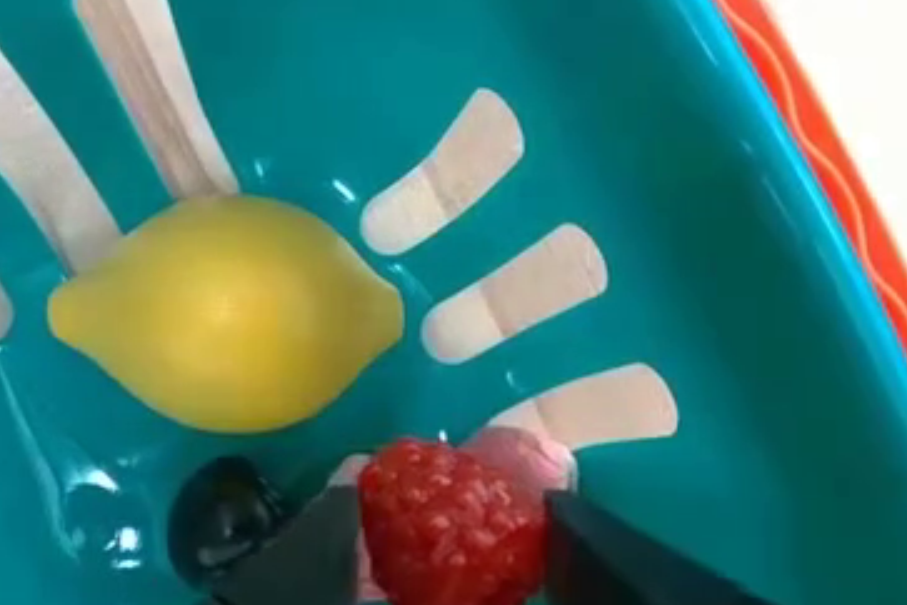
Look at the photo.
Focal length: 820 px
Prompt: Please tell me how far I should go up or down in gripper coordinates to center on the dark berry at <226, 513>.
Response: Down 0.024 m

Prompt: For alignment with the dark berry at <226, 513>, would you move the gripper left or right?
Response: Left

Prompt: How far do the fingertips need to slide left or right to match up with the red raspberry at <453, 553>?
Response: Left 0.003 m

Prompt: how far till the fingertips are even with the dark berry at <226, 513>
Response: Roughly 0.045 m

